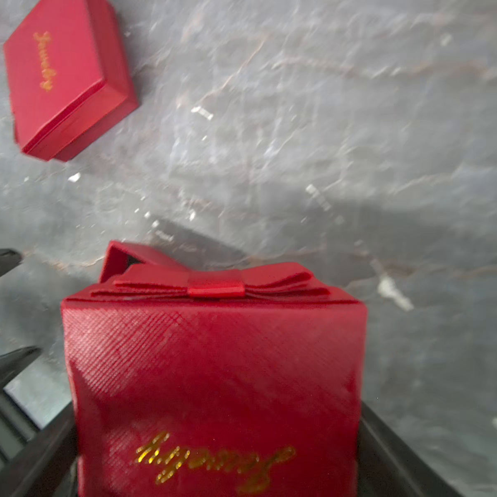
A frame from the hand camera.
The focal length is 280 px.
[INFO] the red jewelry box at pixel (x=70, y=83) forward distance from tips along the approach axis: 0.129 metres.
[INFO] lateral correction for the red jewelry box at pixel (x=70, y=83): Left.
